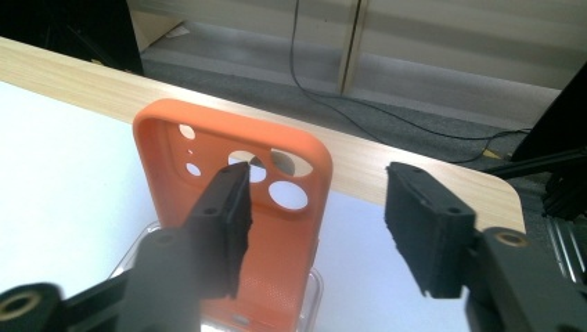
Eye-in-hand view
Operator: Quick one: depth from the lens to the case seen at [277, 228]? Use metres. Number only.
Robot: 0.134
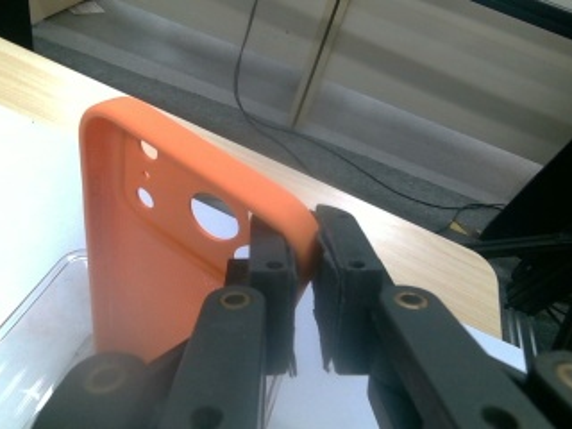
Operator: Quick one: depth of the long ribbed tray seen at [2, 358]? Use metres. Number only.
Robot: 0.186
